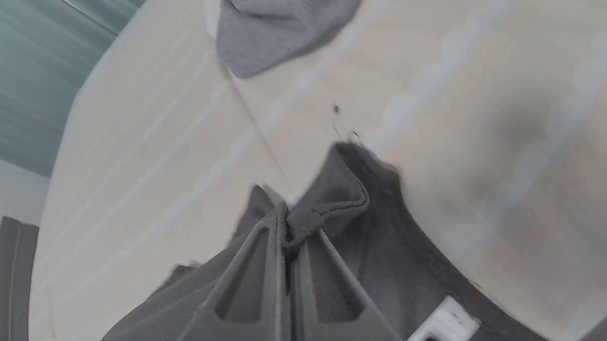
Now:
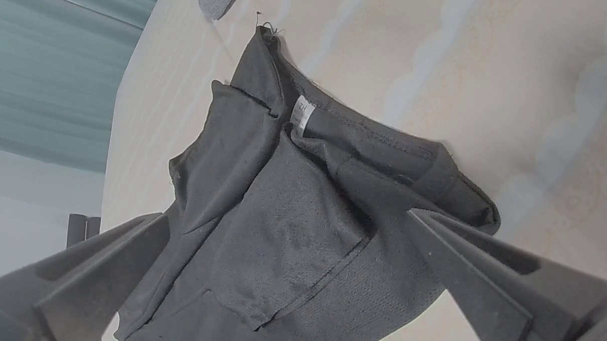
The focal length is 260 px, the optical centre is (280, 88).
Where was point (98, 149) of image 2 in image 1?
[45, 151]
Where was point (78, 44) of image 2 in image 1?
[44, 34]
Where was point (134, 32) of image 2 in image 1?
[107, 36]
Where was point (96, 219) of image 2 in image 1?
[31, 230]
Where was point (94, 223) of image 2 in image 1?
[29, 234]
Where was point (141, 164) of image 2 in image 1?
[99, 228]
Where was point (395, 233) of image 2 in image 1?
out of view
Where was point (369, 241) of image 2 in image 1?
out of view
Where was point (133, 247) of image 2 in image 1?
on the gripper
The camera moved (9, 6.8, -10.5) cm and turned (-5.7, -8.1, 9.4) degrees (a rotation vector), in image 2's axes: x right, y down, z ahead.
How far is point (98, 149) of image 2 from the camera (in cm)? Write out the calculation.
Same point in image 1: (45, 151)
Lens distortion: too large to triangulate
Depth ≈ 202.2 cm
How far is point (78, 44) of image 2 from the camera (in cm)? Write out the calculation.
Same point in image 1: (44, 34)
Lens distortion: too large to triangulate
Depth ≈ 143.5 cm
